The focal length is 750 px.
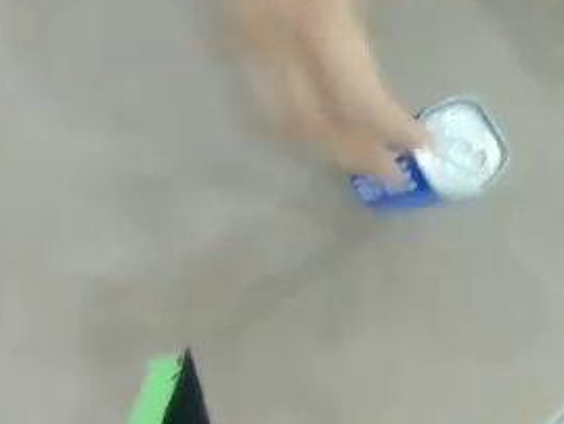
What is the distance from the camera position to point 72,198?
1.521ft

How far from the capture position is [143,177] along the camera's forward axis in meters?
0.472

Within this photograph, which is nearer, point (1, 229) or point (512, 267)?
point (1, 229)

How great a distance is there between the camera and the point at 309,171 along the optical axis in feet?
1.603

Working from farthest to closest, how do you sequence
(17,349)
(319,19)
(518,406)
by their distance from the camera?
(518,406)
(17,349)
(319,19)

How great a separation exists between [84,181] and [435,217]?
0.754 ft

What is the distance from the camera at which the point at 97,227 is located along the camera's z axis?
1.527ft

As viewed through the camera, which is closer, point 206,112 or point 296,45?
point 296,45

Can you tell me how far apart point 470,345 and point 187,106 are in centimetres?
24.7

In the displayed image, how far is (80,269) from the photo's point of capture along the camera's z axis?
0.462 meters

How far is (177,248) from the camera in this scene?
18.59 inches

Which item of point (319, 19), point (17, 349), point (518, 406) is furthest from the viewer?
point (518, 406)

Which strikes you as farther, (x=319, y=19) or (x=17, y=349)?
(x=17, y=349)

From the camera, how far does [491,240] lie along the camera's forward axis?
506mm

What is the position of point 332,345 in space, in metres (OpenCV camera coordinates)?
(0.031, 0.086, 0.484)

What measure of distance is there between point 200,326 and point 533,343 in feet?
0.757

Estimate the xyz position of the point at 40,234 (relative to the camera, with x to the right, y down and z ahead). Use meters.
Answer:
(-0.151, 0.015, 0.459)

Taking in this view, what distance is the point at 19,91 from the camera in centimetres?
46.2

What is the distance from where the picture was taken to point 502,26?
0.517 m

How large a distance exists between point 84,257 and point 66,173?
0.174 feet

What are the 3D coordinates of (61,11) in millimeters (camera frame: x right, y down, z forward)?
(-146, -127, 469)

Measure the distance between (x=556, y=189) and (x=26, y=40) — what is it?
14.90 inches

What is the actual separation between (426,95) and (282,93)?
179 mm
